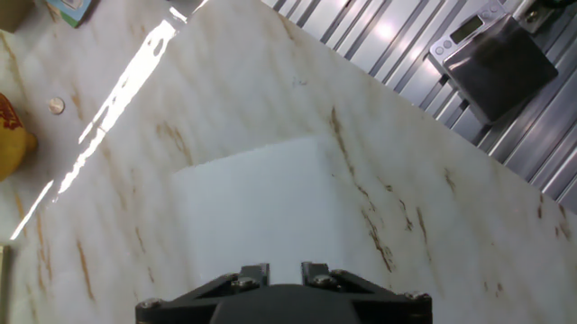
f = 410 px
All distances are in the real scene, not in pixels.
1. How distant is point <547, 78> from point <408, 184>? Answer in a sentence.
That's roughly 210 mm.
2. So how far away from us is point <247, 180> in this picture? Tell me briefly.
Estimated at 562 mm.
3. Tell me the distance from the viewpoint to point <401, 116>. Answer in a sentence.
I'd say 535 mm.
